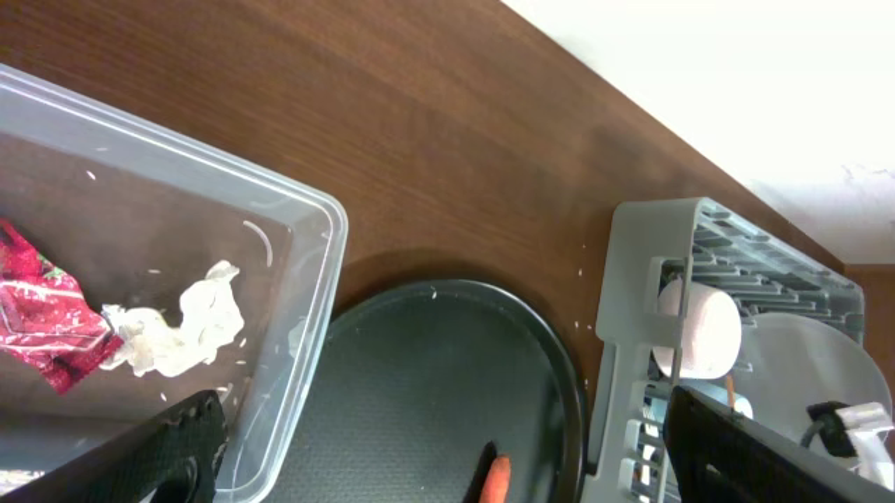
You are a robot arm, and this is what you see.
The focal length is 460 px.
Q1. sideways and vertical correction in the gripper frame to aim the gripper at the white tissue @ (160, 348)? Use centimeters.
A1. Left: 19 centimeters, then down: 11 centimeters

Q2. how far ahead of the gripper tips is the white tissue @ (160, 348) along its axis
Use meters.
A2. Roughly 0.16 meters

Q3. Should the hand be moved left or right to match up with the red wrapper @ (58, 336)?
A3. Left

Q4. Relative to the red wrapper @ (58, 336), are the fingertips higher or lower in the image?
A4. Lower

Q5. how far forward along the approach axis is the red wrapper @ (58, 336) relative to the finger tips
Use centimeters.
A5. Roughly 15 centimeters

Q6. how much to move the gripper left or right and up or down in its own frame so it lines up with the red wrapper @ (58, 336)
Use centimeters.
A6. Left: 23 centimeters, then down: 9 centimeters

